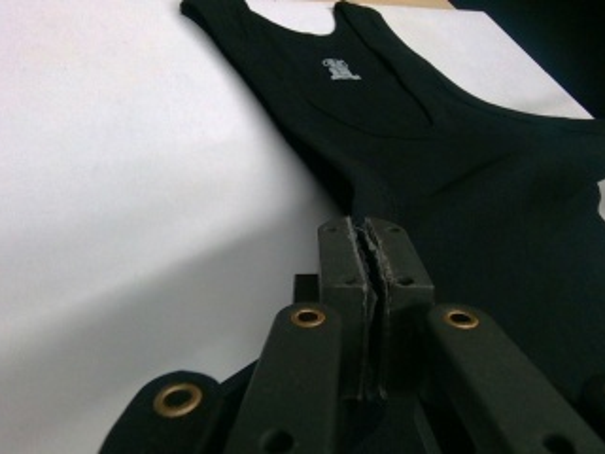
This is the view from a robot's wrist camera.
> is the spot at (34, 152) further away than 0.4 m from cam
No.
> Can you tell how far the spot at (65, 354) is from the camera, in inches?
It's 5.5 in away.
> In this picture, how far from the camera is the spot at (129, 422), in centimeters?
I'd estimate 5.4 cm.
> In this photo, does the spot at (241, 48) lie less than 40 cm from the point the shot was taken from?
Yes.
